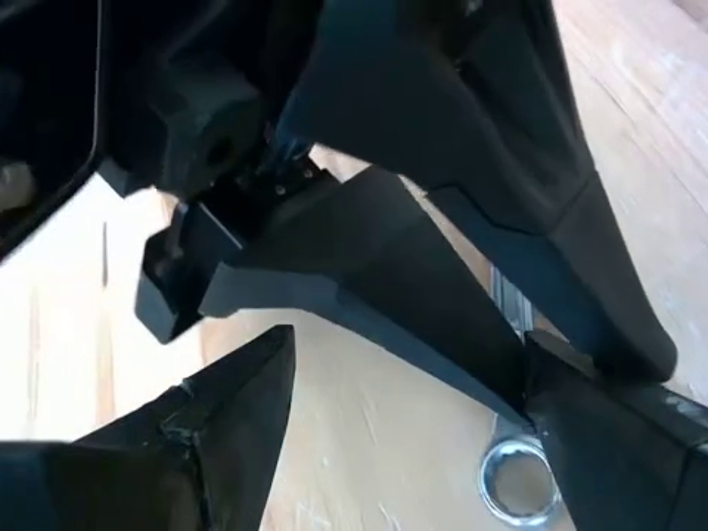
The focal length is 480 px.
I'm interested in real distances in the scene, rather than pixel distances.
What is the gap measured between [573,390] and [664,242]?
7.2 cm

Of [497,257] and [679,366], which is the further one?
[679,366]

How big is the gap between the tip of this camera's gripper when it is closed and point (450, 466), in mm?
44

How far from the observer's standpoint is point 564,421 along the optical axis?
0.083 meters

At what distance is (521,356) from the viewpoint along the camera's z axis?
0.100m

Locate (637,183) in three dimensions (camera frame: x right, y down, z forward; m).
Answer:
(0.083, -0.024, 0.137)

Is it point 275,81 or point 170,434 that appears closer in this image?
point 170,434

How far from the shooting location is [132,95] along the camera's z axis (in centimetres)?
7.3

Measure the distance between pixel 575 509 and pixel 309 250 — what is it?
69 mm

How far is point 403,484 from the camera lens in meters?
0.133

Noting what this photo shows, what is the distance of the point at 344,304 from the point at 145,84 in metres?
0.051

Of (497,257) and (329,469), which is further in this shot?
(329,469)

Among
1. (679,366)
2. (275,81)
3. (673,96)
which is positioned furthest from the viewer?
(673,96)

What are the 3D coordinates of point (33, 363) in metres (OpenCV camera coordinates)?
(-0.159, 0.049, 0.237)

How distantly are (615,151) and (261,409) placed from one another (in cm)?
12.9

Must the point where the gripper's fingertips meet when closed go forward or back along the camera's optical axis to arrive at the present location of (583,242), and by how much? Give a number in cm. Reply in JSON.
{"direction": "back", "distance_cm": 3.4}

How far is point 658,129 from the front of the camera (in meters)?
0.140

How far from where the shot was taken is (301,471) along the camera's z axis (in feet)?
0.487

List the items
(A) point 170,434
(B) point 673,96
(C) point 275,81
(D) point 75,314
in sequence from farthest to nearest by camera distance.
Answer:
1. (D) point 75,314
2. (B) point 673,96
3. (C) point 275,81
4. (A) point 170,434

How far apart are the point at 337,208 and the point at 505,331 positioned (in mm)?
45

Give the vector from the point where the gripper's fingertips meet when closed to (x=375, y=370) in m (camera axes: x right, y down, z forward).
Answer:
(-0.006, 0.014, 0.042)

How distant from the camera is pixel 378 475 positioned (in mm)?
137

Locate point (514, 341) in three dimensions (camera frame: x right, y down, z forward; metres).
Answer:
(0.034, 0.016, 0.100)

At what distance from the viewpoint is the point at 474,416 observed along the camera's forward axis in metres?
0.132

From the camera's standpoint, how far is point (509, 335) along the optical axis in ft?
0.328

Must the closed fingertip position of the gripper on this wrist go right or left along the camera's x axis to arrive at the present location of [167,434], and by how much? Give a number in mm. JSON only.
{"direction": "left", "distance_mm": 36}

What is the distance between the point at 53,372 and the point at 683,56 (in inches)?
11.16
